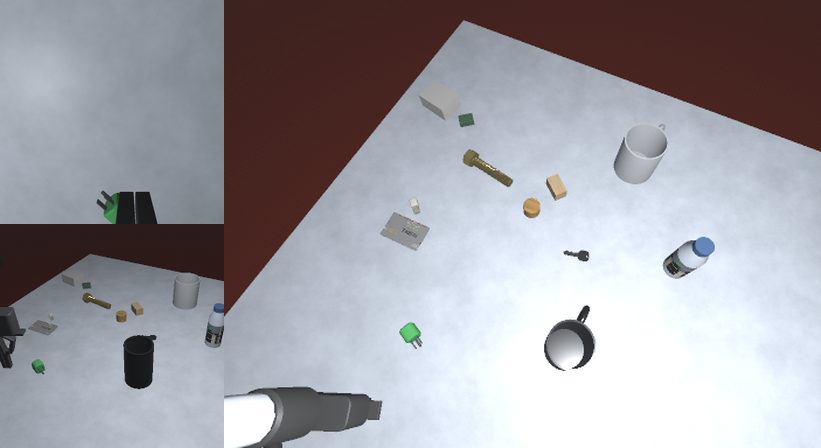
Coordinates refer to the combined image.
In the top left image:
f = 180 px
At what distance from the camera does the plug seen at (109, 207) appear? Roughly 8.8 in
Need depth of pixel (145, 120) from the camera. Roughly 8.4 in
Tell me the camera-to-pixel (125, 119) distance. Roughly 8.4 in
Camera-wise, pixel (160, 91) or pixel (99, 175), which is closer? Pixel (160, 91)
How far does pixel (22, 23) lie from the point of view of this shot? Roughly 7.7 in
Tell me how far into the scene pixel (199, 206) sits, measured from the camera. Roughly 9.4 in
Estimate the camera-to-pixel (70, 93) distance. Roughly 8.3 in
